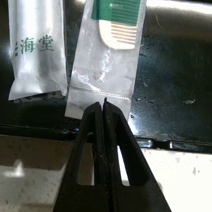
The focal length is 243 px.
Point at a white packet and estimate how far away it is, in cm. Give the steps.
Pixel: (37, 45)
Opposite edges: (10, 43), (64, 42)
Size in the image = sqrt((64 - 10)^2 + (43 - 42)^2) = 54 px
Real size ≈ 3.3 cm
Depth = focal length * real size / size in the image = 243 * 3.3 / 54 = 14.8 cm
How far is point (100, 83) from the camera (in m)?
0.153
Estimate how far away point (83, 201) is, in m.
0.073
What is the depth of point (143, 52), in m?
0.162
